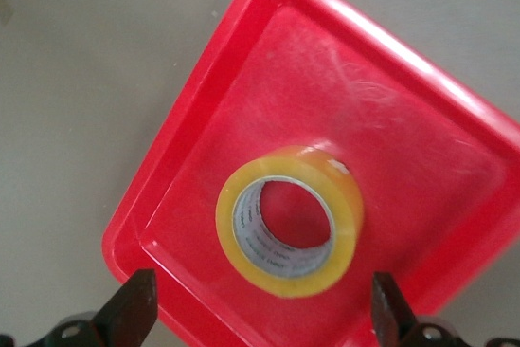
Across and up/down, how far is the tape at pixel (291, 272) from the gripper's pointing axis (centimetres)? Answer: Move the gripper 1.1 cm to the right and 5.4 cm down.
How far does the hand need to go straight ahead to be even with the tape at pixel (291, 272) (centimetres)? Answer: About 12.1 cm along the axis.
